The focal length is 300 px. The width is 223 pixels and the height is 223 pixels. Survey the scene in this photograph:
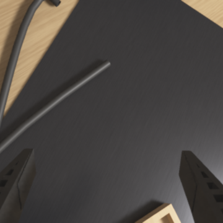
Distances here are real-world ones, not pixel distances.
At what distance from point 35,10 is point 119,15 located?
0.081 metres

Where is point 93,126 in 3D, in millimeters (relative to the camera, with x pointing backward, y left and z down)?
(-264, 16, 13)

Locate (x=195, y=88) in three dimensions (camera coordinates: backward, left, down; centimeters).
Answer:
(-30.3, -8.6, -2.3)

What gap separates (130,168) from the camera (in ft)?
0.871

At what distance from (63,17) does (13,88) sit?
8.4 centimetres

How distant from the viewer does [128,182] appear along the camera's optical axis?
262 millimetres

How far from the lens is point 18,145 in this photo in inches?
9.55

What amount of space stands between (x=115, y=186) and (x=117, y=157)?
0.083 feet

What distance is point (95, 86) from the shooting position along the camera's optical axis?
0.272 meters

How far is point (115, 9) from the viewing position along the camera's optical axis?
0.296 m

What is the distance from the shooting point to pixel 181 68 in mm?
303

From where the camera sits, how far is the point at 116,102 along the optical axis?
275 mm

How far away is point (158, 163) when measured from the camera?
0.899ft

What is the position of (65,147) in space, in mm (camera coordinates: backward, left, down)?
(-253, 39, 30)

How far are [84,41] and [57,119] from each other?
79 millimetres

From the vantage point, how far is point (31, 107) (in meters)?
0.252
